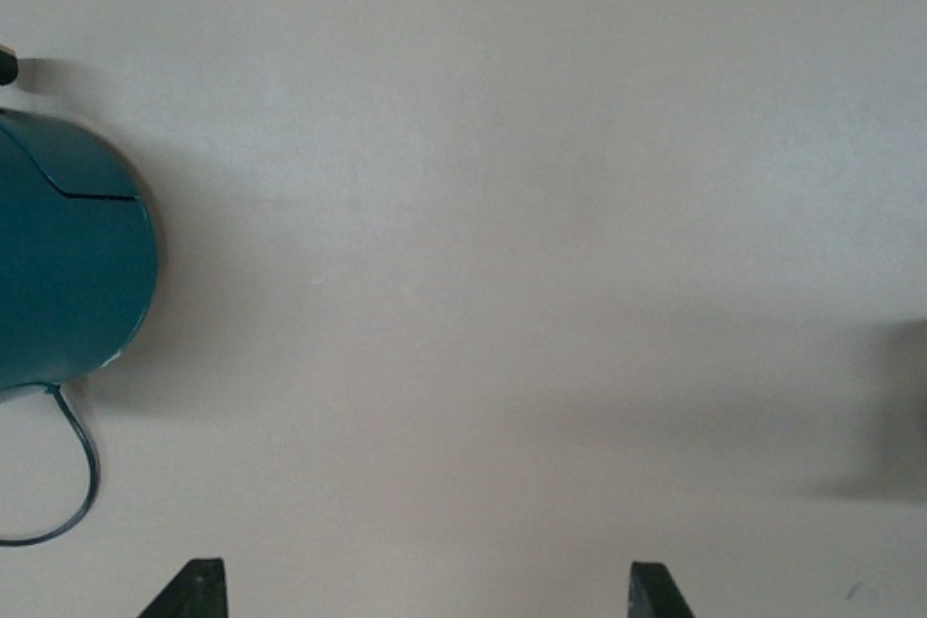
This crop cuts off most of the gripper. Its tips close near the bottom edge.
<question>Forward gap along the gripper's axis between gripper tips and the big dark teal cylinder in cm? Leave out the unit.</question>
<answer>28.4</answer>
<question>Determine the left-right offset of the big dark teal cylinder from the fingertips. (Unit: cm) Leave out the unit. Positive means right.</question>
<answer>-27.6</answer>
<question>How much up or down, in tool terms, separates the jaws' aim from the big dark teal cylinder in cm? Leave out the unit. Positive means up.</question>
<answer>11.1</answer>
